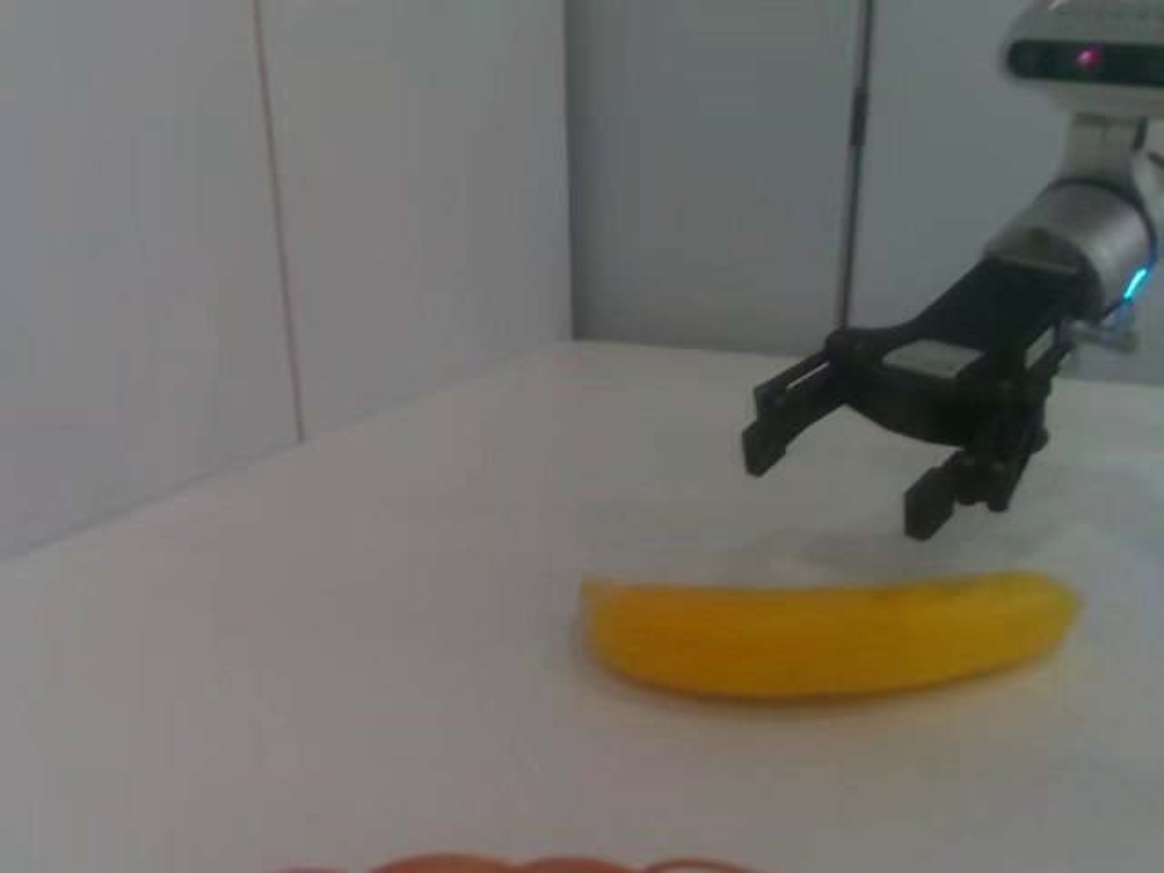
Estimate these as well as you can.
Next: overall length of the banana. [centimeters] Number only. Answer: 17.9
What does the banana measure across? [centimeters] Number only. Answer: 3.7
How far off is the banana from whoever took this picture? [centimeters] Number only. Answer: 38.1
